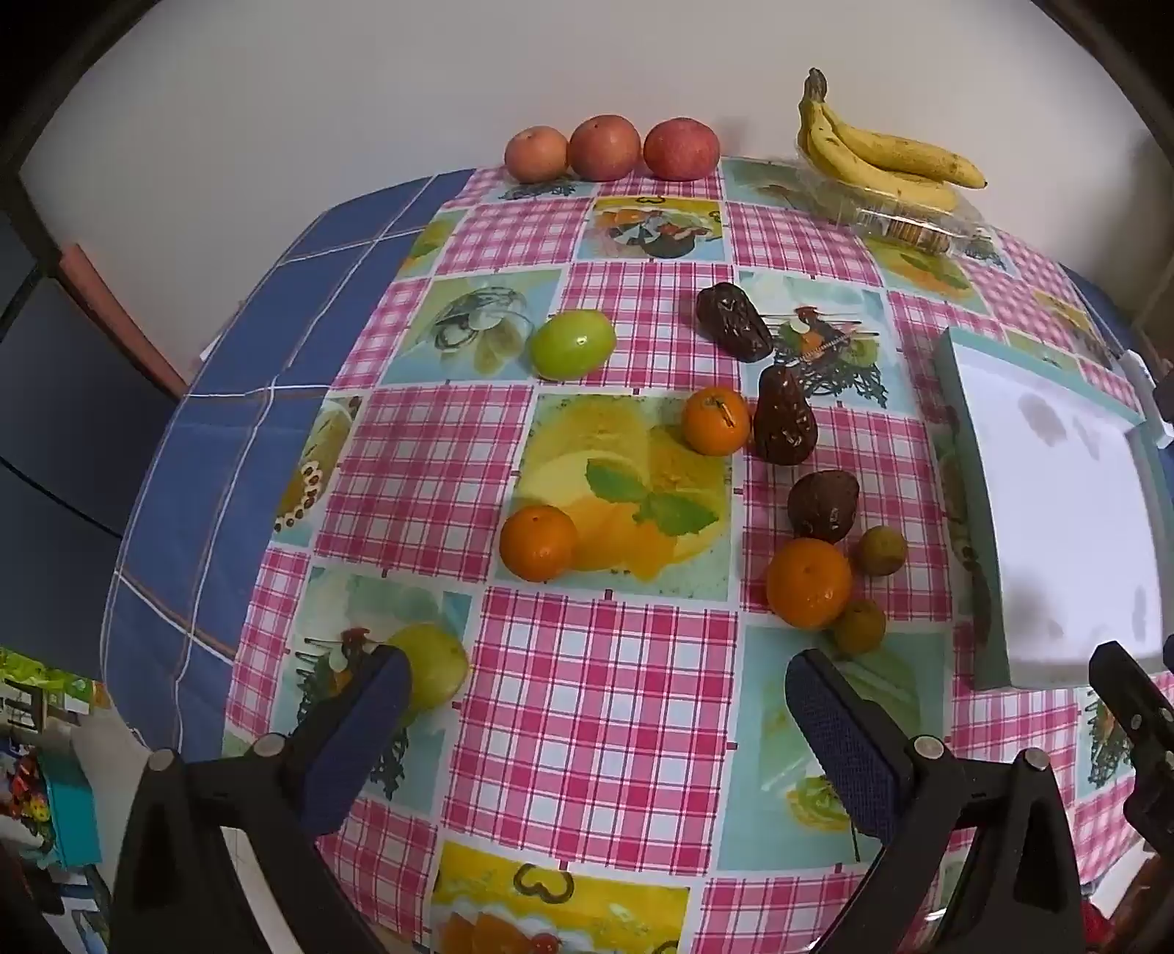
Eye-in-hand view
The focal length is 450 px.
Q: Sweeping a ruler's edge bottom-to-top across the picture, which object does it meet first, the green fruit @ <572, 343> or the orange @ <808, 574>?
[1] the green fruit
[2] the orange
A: [2]
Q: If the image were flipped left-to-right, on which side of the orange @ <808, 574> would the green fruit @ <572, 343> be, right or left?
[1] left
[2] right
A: [2]
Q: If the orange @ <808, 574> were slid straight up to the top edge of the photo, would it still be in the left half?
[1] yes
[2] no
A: [2]
